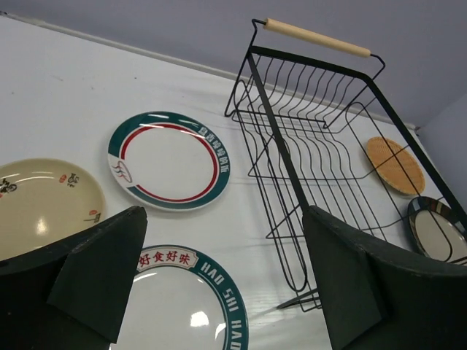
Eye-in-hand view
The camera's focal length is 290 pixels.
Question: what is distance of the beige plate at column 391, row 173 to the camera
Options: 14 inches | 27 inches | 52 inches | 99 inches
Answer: 27 inches

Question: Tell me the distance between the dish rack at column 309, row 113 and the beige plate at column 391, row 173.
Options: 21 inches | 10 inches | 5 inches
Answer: 10 inches

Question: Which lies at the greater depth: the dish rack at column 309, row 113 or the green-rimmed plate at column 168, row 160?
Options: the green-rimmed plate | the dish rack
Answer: the dish rack

